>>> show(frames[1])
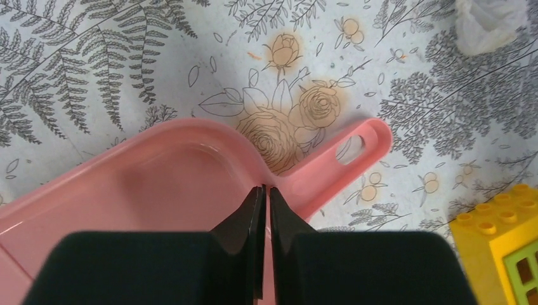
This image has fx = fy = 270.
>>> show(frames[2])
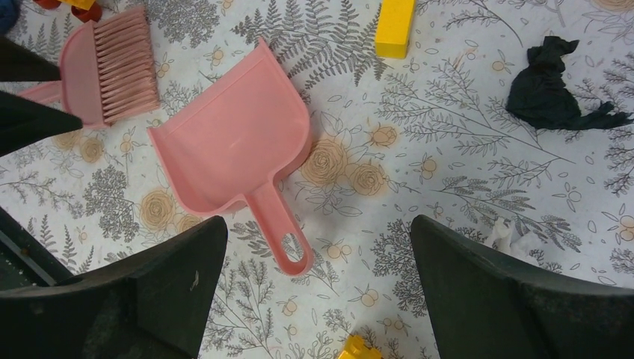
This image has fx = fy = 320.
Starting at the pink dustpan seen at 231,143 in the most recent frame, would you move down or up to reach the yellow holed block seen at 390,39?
up
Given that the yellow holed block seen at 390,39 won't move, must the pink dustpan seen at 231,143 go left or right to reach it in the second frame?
right
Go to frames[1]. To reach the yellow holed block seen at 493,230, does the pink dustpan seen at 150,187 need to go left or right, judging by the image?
right
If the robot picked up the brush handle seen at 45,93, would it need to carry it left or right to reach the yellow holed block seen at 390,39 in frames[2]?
right
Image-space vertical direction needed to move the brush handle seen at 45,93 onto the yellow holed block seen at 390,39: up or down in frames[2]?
up
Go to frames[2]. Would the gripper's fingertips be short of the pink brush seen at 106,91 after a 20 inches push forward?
nope
